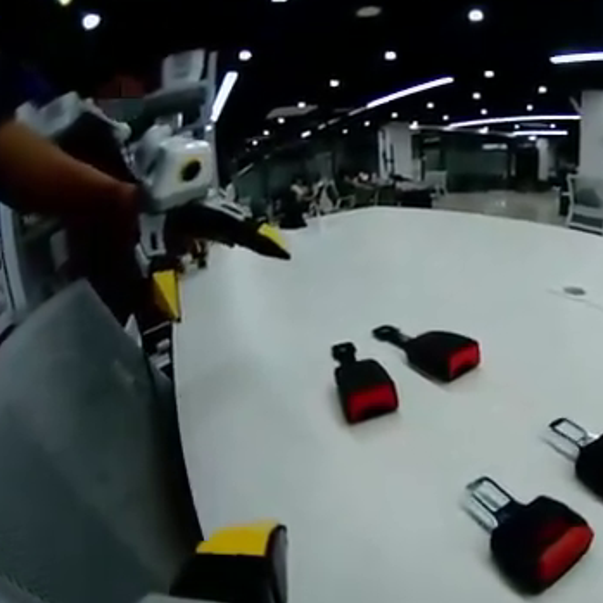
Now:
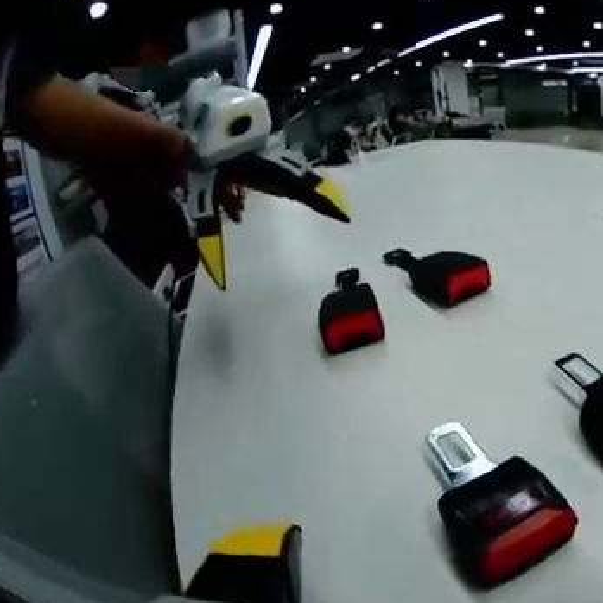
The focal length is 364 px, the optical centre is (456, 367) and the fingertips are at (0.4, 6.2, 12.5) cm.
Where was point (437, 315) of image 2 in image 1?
[438, 388]
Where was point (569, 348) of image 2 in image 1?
[556, 413]
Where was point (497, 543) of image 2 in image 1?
[544, 556]
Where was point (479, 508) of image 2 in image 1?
[528, 532]
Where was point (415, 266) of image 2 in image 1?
[409, 344]
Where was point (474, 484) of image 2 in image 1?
[517, 516]
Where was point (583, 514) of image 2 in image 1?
[596, 530]
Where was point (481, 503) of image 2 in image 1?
[528, 528]
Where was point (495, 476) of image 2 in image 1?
[531, 509]
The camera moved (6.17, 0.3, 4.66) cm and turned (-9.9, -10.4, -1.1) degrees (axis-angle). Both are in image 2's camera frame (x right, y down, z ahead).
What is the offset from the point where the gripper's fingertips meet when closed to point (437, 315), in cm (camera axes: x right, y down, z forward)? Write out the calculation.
Match in image 1: (438, 388)
Lens distortion: small
With the camera's turn undone = (438, 388) rotated by (9.9, 10.4, 1.1) degrees = (505, 325)
Disparity in x = 505 − 437 = 68 px
Pixels from centre = 505 − 456 = 49 px
Depth = (focal length × move right − pixels from centre × move ahead) ÷ disparity = (364 × 6.17 − 49 × 4.66) ÷ 68 = (2245.88 − 228.34) ÷ 68 = 2017.54 ÷ 68 = 29.7 cm
Right of the camera = (x − centre x) × depth ÷ focal length = (437 − 456) × 29.7 ÷ 364 = -1.6 cm
Down from the camera = (y − centre y) × depth ÷ focal length = (315 − 367) × 29.7 ÷ 364 = -4.2 cm
From the fingertips = (right, down, depth) − fingertips = (-1.6, -4.2, 29.7) − (0.4, 6.2, 12.5) = (-2.0, -10.4, 17.2) cm
Between the fingers? no
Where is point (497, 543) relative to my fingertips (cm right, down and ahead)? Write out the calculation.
Match in image 1: (544, 556)
Lens distortion: too large to triangulate
Estimated depth ≈ 12.5 cm
Right of the camera ≈ 1.6 cm
Down from the camera ≈ 6.6 cm
From the fingertips = (right, down, depth) − fingertips = (1.6, 6.6, 12.5) − (0.4, 6.2, 12.5) = (1.2, 0.4, 0.0) cm
Between the fingers? yes
